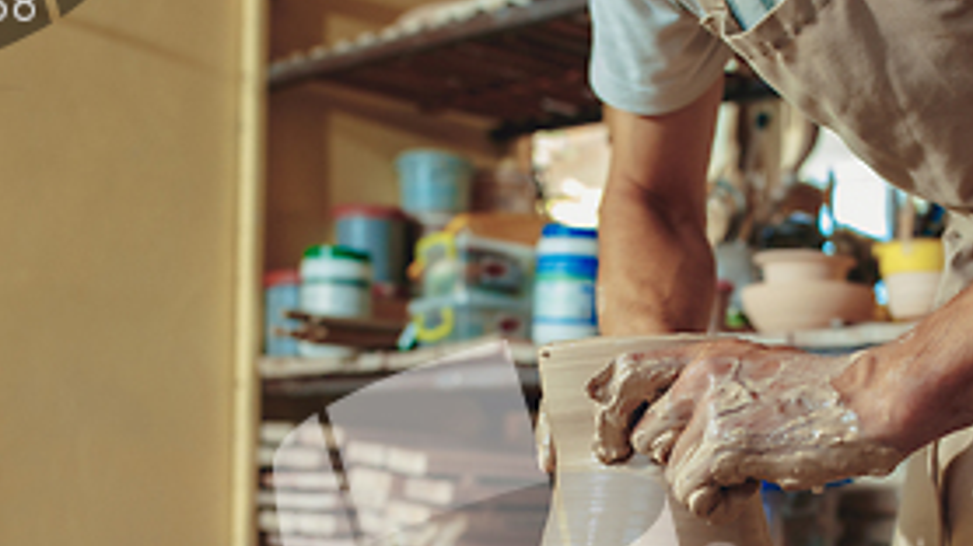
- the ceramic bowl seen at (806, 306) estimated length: 0.15 metres
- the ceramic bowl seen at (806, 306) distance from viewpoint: 2.35 metres
